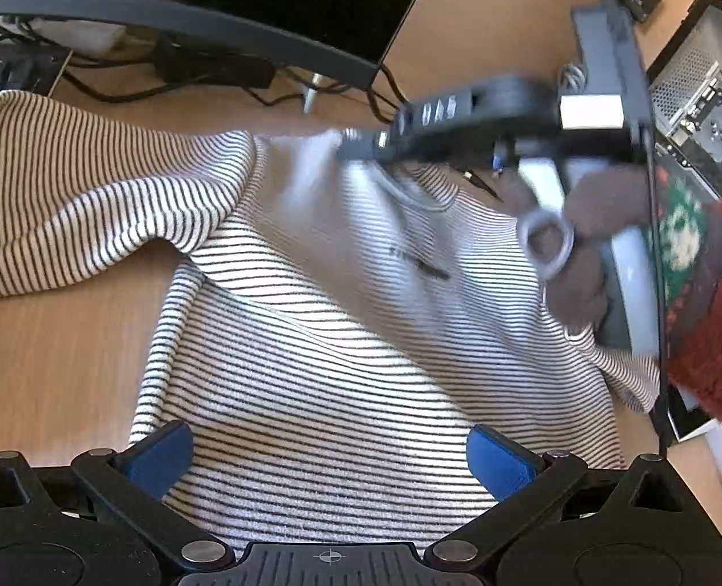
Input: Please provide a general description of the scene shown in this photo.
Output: A striped long-sleeved garment is spread across a desk or table, with cables and part of a dark screen behind it. On the right, a hand in a dark glove holds a grey and black handheld device over the garment. The dark jaws of a gripper with blue pads are visible along the bottom edge.
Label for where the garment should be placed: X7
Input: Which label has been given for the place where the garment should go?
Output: The label given for the garment's placement is X7.
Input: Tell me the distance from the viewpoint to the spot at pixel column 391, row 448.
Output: ~16.1 cm
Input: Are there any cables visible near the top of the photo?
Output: Yes, there are.
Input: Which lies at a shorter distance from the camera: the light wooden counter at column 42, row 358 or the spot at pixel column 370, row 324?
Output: the light wooden counter at column 42, row 358
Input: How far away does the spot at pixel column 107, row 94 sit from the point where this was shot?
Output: ~25.7 cm
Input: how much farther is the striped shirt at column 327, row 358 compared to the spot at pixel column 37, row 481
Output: ~11.9 cm
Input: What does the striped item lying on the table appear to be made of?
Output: Knitted fabric
